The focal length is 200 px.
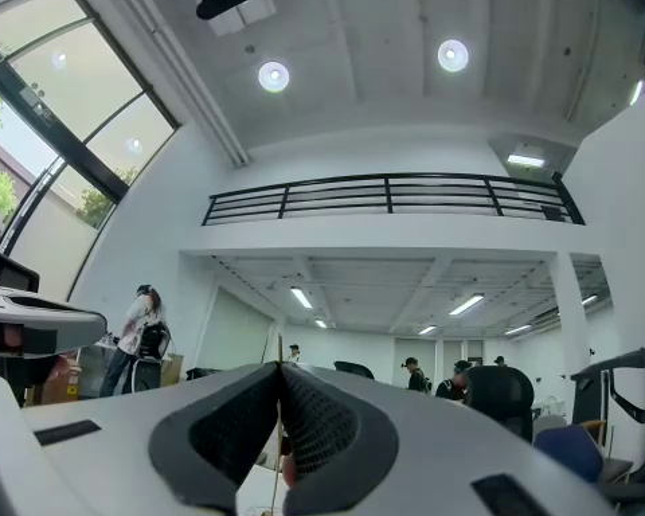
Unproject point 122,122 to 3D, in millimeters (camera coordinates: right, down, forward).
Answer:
(-2796, -2074, 1764)

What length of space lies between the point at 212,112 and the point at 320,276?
11.770 ft

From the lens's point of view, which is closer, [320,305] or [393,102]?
[393,102]

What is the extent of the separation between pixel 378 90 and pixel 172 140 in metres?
3.984

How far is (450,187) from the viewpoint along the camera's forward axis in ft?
8.462

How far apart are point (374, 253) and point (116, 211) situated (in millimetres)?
3238

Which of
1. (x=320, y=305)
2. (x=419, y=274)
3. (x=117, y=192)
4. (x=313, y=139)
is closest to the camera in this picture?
(x=117, y=192)

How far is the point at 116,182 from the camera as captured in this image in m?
1.768

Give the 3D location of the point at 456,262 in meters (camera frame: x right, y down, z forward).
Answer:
(1.870, 0.053, 2.665)

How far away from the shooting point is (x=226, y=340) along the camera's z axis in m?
3.918

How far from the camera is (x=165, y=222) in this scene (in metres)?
2.431

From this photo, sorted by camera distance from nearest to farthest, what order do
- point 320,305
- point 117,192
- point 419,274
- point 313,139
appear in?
1. point 117,192
2. point 419,274
3. point 313,139
4. point 320,305

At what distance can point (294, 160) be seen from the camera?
356.5cm

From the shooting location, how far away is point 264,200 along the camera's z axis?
10.106ft

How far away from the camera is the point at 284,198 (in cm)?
294.0

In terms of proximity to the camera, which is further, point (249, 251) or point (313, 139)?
point (313, 139)

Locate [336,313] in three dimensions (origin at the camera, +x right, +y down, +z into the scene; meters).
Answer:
(0.391, 1.459, 5.250)

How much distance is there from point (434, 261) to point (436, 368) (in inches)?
201.38

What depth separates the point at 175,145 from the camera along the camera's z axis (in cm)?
249.8

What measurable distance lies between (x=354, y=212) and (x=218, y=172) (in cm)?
284.3

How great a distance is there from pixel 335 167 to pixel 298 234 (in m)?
1.574

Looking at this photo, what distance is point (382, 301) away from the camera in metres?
4.125
